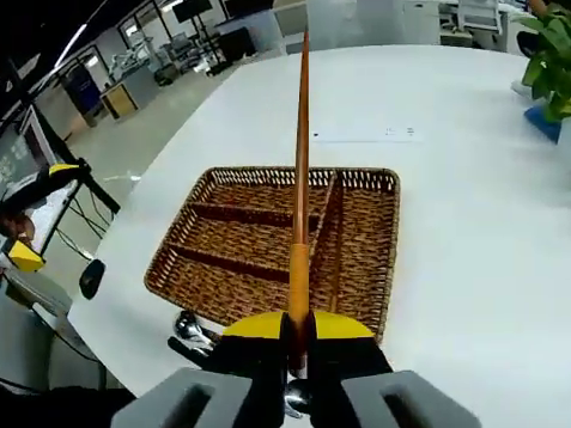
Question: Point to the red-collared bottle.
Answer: No red-collared bottle in view.

Question: Give a pixel on the tray, and its distance along the optical axis in m.
Answer: 256,176, 0.442 m

Question: Which is closer: the surface at 213,367, the surface at 134,77?
Answer: The surface at 213,367.

Question: The surface at 335,117 or the surface at 224,44, which one's closer?
Answer: The surface at 335,117.

